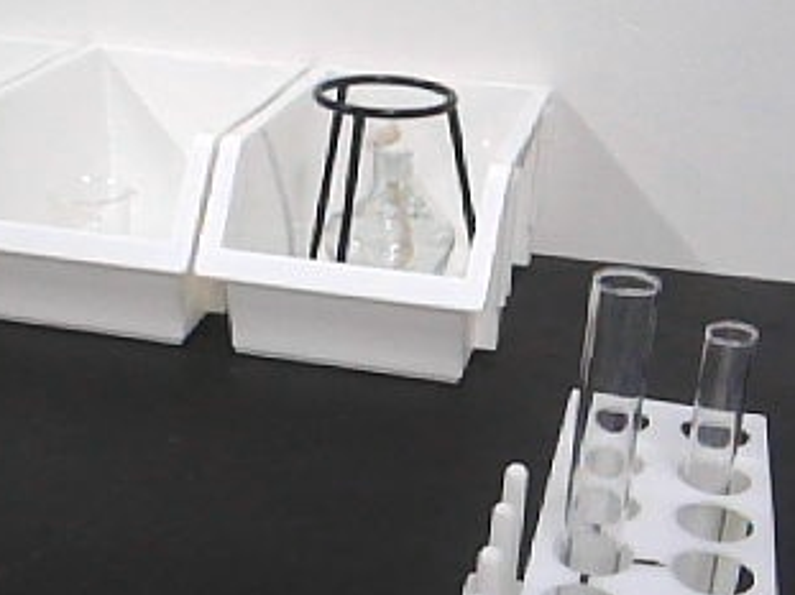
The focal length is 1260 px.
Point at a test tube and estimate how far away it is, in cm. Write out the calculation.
Pixel: (727, 340)
Opposite edges: (704, 492), (734, 321)
Span in the image = √((734 − 704)² + (492 − 321)²) = 174 px
Real span ≈ 5.5 cm
Depth = focal length × real span ÷ span in the image = 1260 × 5.5 ÷ 174 = 39.8 cm
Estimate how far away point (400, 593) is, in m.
0.512
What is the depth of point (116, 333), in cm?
71.6
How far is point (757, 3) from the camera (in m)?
0.754
